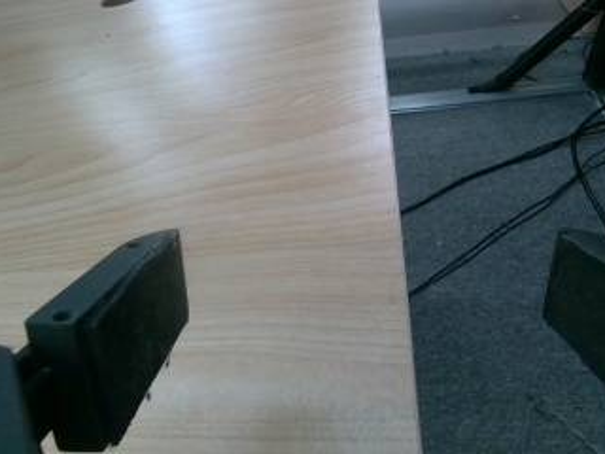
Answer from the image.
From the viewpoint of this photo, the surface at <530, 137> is 1.121 metres away.
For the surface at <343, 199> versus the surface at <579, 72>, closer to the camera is the surface at <343, 199>.
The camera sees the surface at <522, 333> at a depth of 0.786 metres.
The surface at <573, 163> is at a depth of 1.024 metres.
